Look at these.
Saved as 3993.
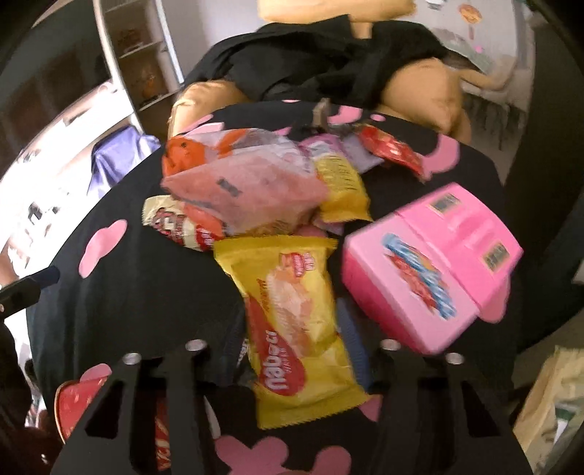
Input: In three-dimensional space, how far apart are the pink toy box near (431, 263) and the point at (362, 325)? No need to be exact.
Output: 5 cm
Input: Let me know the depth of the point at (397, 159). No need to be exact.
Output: 19 cm
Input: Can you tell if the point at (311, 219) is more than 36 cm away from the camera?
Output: no
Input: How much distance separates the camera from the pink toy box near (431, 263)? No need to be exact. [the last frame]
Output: 10 cm
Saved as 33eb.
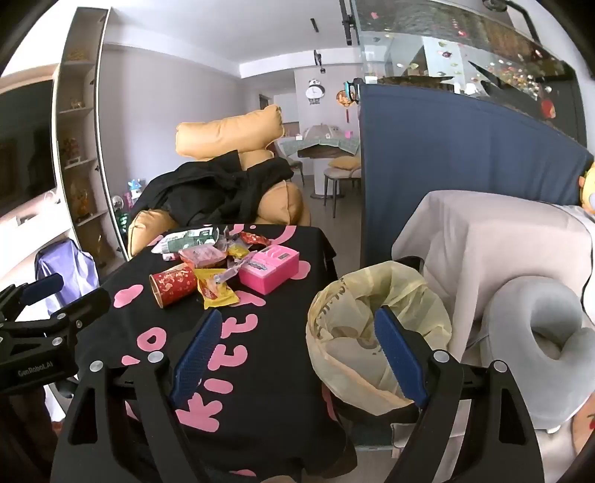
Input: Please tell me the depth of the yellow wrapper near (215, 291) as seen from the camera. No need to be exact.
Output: 41 cm
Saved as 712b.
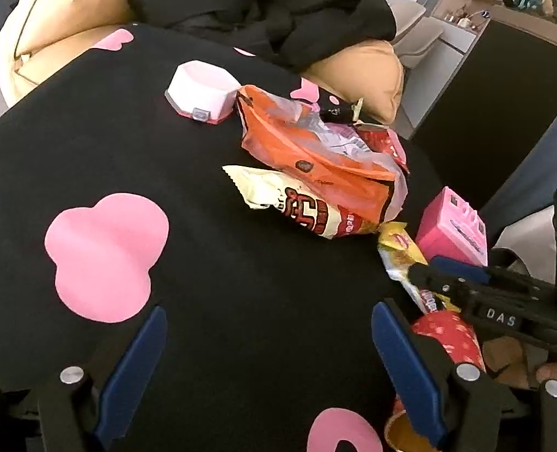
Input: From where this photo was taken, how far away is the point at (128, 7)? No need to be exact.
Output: 47 cm
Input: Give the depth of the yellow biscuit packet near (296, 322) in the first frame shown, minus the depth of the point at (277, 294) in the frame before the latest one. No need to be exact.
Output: -31 cm
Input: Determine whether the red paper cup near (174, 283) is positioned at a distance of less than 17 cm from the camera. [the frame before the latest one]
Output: no
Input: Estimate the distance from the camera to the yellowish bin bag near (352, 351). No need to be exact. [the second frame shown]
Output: 26 cm
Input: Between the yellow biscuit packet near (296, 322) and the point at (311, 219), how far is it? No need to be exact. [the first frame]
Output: 8 cm
